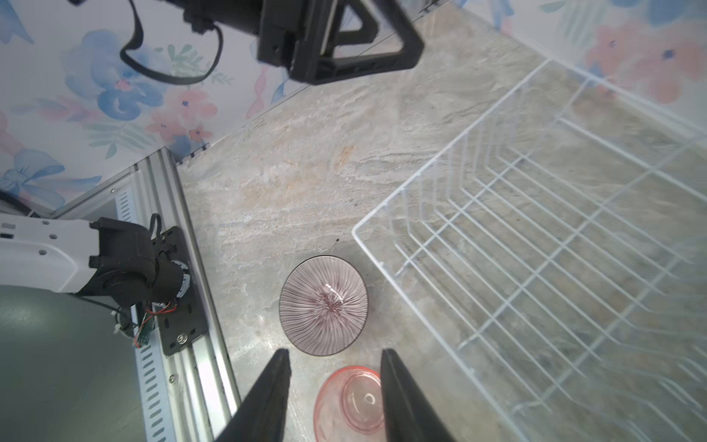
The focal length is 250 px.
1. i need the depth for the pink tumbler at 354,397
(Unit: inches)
12.2in.
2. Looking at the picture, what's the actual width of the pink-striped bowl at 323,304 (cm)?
12.6cm.
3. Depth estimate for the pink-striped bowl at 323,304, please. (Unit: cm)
35.5cm.
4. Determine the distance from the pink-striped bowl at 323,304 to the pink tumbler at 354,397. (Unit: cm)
11.3cm.
